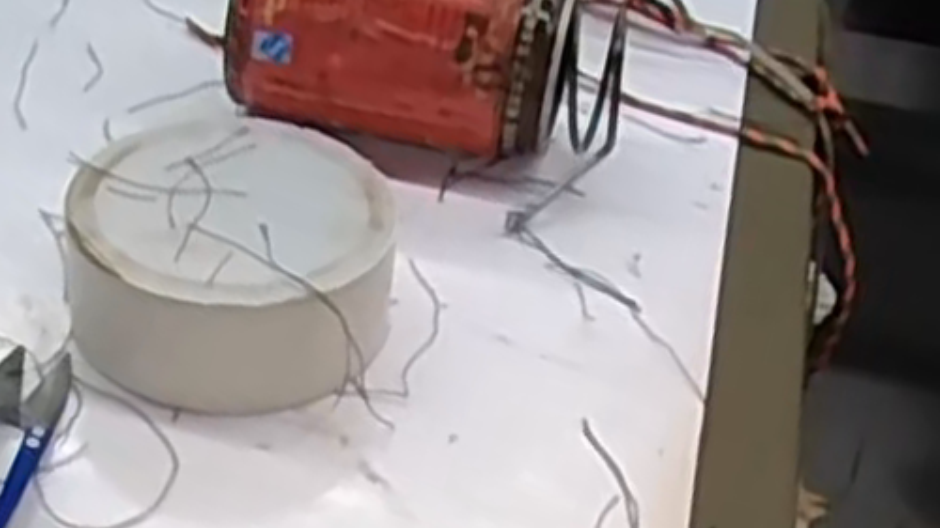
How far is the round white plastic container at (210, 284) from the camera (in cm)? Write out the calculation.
Endpoints: (65, 264), (394, 264)
True size ≈ 9.4 cm
Size in pixels = 394 − 65 = 329 px
Focal length ≈ 1360 px
Depth = focal length × true size / size in pixels = 1360 × 9.4 / 329 = 38.9 cm
